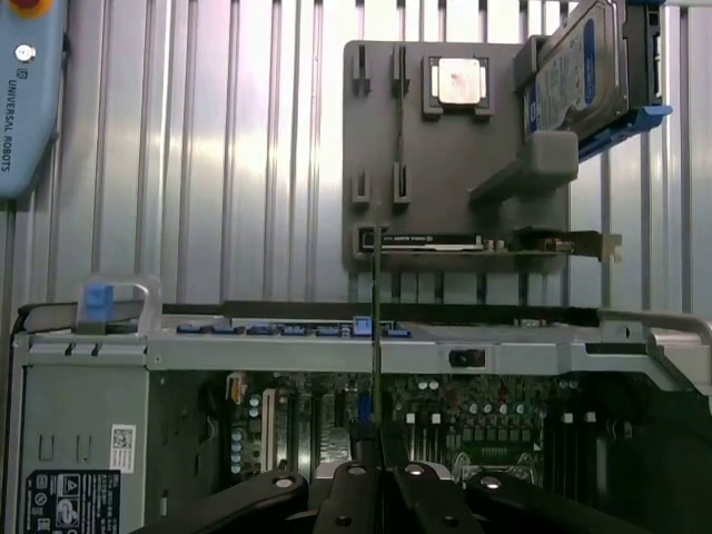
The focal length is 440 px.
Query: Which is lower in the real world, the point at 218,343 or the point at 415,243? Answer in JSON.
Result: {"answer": "point at 415,243"}
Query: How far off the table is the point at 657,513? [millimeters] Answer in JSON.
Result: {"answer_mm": 95}
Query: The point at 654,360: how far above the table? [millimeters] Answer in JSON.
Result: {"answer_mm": 154}
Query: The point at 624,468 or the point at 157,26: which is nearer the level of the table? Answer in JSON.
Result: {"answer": "point at 157,26"}
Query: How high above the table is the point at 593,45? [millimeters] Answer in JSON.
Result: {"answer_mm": 126}
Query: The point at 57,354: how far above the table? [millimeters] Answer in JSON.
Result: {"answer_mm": 167}
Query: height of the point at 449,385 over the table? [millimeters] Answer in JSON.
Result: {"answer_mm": 19}
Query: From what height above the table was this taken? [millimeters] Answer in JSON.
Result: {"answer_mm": 406}
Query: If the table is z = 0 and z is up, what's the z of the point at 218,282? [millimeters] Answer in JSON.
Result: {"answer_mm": 0}
